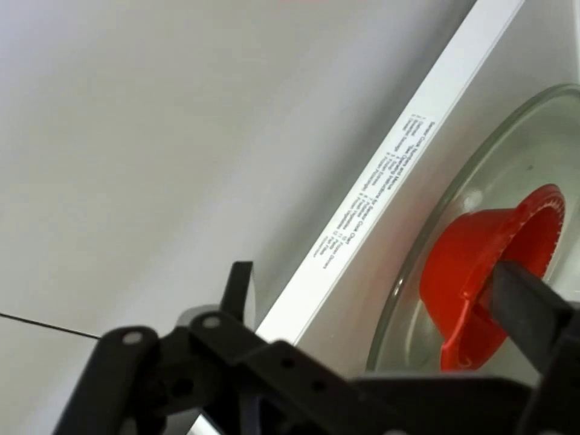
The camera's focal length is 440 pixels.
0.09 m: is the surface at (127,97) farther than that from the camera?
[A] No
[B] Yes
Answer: B
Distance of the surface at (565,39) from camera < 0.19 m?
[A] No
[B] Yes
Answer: A
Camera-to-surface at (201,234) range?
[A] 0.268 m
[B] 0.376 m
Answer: A
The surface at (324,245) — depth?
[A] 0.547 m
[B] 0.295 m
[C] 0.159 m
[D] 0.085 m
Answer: B
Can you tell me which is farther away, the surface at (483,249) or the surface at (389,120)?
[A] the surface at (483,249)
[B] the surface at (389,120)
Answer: B
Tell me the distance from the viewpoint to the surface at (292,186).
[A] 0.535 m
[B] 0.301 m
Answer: B
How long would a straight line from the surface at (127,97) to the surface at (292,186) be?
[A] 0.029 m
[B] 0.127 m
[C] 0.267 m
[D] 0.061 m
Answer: B
